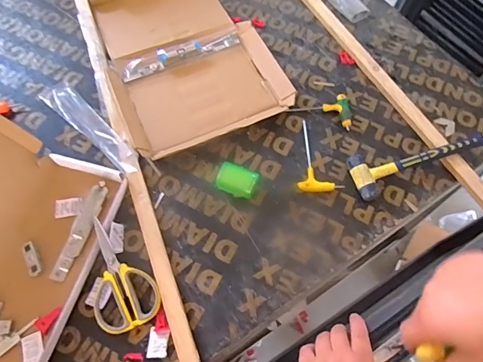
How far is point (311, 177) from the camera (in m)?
0.68
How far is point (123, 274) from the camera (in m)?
0.56
